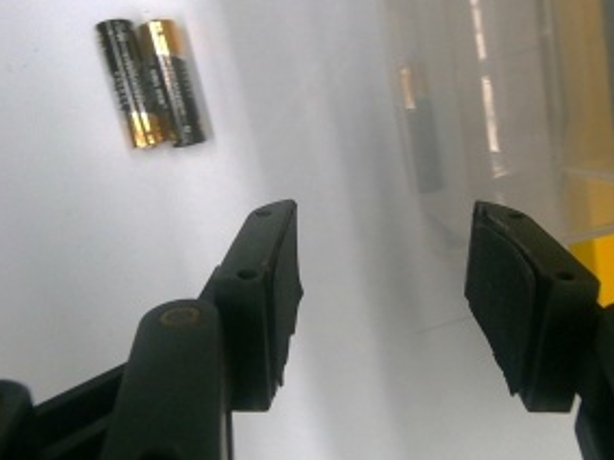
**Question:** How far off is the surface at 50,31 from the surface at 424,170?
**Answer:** 16.6 cm

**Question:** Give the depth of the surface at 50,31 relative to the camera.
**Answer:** 19.5 cm

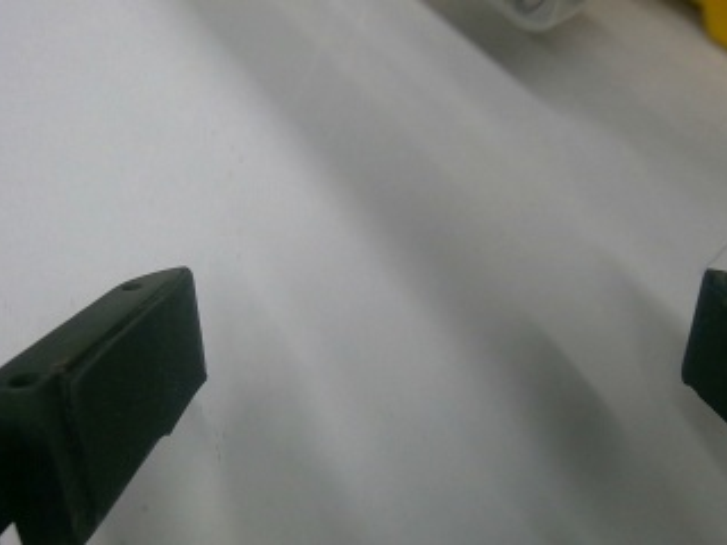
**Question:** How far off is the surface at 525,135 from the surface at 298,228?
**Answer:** 7.3 cm

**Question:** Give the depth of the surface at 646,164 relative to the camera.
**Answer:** 13.8 cm

